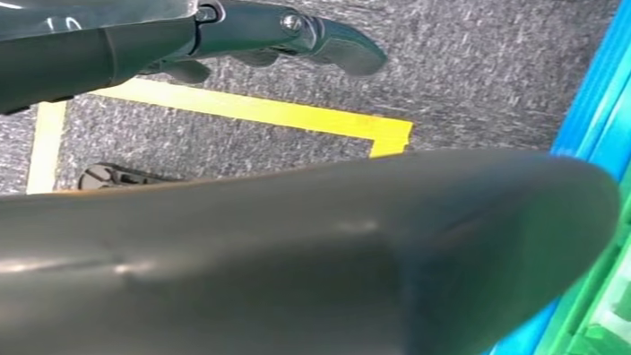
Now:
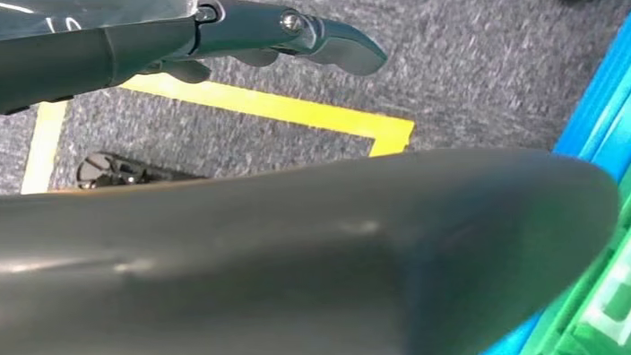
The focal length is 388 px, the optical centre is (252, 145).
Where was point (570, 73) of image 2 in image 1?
[567, 67]
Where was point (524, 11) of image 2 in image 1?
[516, 6]
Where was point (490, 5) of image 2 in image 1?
[481, 2]
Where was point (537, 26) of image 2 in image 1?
[530, 20]
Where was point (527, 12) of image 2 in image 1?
[519, 7]
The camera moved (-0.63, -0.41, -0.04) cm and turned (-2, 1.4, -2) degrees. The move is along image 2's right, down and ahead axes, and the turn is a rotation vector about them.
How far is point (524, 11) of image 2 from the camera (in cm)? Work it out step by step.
Match in image 1: (516, 6)
Lens distortion: small
With the camera's turn undone = (516, 6) rotated by (2, -1.4, 2) degrees = (510, 2)
Parallax in x = 510 - 524 = -14 px
Pixels from centre = 510 - 252 = 258 px
Depth = (focal length * move right - pixels from centre * move ahead) / parallax = (388 * (-0.63) - 258 * (-0.04)) / (-14) = (-244.44 - (-10.32)) / (-14) = -234.12 / (-14) = 16.7 cm
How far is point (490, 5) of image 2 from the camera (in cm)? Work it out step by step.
Match in image 1: (481, 2)
Lens distortion: small
With the camera's turn undone = (481, 2) rotated by (2, -1.4, 2) degrees = (476, -3)
Parallax in x = 476 - 490 = -14 px
Pixels from centre = 476 - 252 = 224 px
Depth = (focal length * move right - pixels from centre * move ahead) / parallax = (388 * (-0.63) - 224 * (-0.04)) / (-14) = (-244.44 - (-8.96)) / (-14) = -235.48 / (-14) = 16.8 cm
